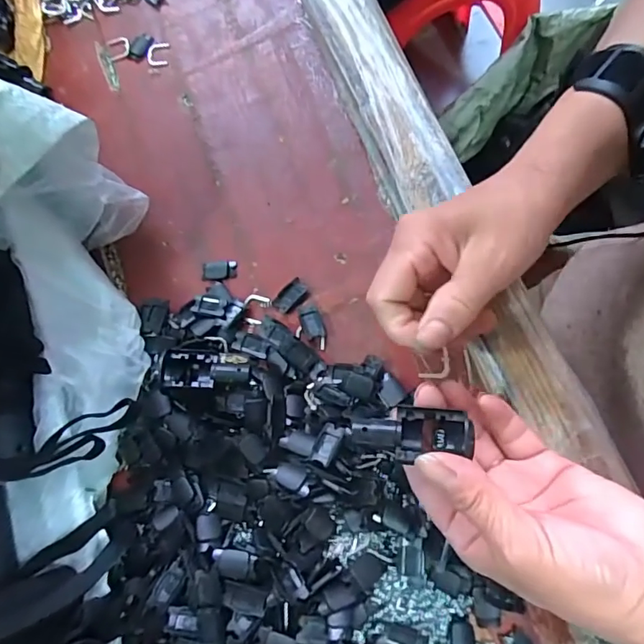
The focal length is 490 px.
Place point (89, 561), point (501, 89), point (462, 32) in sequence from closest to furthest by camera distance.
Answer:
1. point (89, 561)
2. point (501, 89)
3. point (462, 32)

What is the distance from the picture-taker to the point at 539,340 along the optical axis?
0.909 ft

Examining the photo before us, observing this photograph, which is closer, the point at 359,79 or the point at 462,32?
the point at 359,79

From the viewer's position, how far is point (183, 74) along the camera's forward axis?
0.379 metres

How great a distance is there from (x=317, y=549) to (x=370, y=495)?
0.134 feet

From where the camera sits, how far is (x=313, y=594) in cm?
25.2

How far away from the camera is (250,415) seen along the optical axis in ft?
0.945

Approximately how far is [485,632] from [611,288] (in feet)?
0.814

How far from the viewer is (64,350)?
31.3 cm

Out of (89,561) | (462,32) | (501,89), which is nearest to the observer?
(89,561)

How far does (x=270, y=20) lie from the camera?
38.1 centimetres

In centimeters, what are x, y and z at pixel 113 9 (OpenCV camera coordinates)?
(-17.1, -25.6, 40.5)

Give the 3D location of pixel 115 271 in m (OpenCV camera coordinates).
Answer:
(-0.149, -0.037, 0.357)

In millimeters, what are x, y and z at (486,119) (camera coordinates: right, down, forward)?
(229, -283, 690)

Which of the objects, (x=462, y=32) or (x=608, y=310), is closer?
(x=608, y=310)

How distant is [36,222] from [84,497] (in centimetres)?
17.0

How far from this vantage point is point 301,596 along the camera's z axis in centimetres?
25.1

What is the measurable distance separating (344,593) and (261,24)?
39.5cm

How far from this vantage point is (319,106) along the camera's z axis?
1.161 feet

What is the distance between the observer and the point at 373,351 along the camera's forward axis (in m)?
0.305

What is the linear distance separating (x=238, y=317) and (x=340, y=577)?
0.164 meters

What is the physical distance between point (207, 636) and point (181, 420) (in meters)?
0.113
